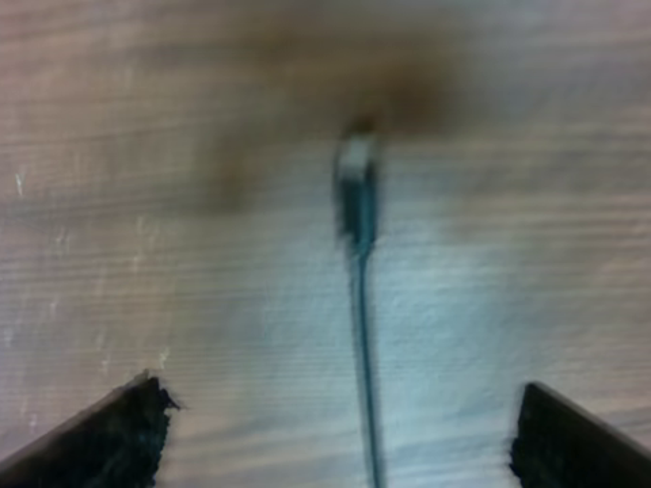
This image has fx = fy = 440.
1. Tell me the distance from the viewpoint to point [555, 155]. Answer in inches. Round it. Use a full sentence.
Looking through the camera, point [555, 155] is about 4 in away.
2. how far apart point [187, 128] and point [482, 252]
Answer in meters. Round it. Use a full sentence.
The estimated distance from point [482, 252] to point [187, 128] is 0.09 m.
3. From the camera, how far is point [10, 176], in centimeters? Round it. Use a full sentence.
The z-distance from the camera to point [10, 176] is 13 cm.
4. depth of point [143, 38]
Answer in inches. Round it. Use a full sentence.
Relative to the camera, point [143, 38] sits at a depth of 4 in.
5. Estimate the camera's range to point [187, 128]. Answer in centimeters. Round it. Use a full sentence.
Point [187, 128] appears at a camera distance of 12 cm.
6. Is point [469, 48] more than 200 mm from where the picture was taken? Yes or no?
No
